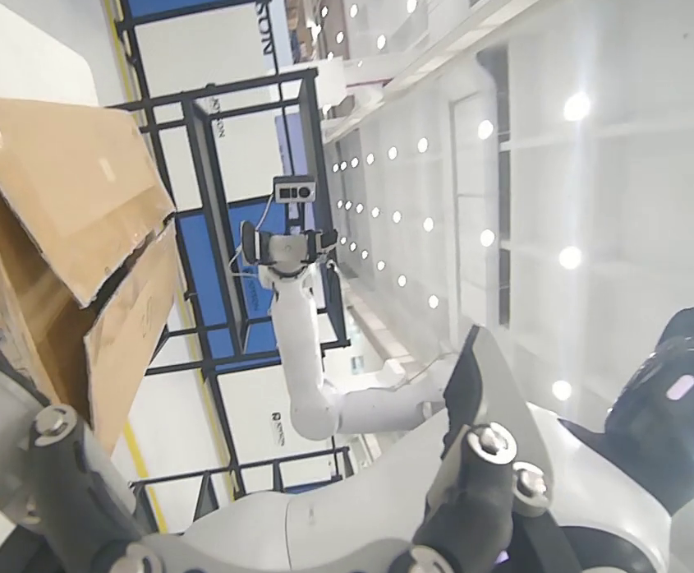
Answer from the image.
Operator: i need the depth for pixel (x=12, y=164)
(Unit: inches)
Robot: 7.0
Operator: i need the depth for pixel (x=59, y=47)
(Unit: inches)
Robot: 22.8
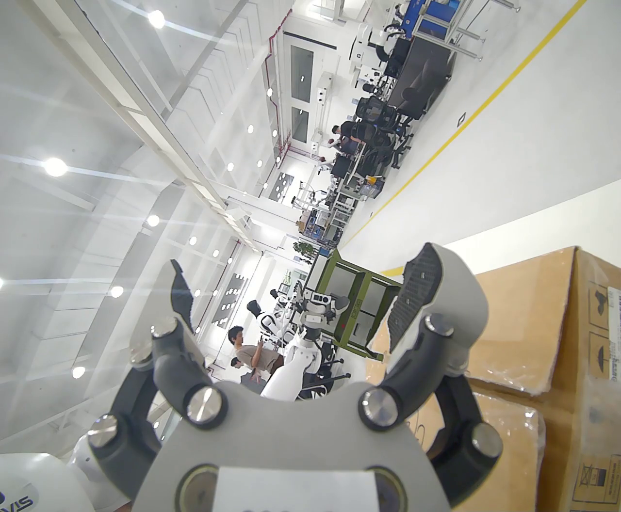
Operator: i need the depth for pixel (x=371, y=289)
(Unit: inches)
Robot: 79.0
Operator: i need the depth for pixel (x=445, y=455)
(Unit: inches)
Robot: 2.4
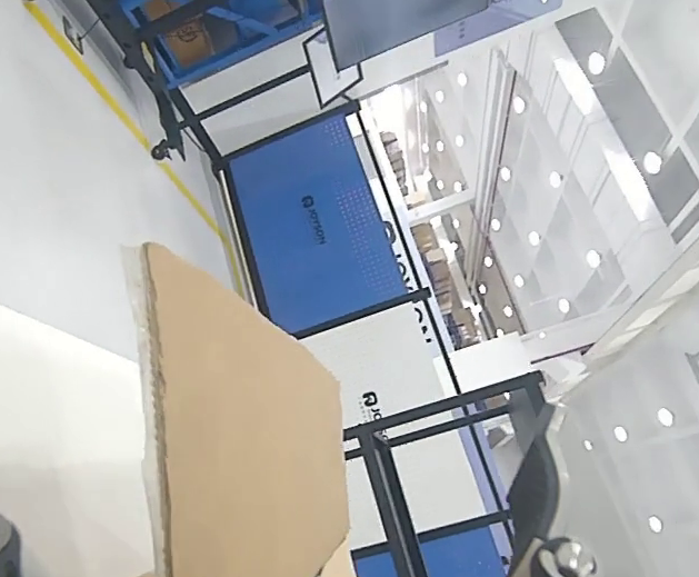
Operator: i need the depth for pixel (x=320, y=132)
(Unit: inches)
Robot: 147.7
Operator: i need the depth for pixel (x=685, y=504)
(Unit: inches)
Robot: 212.1
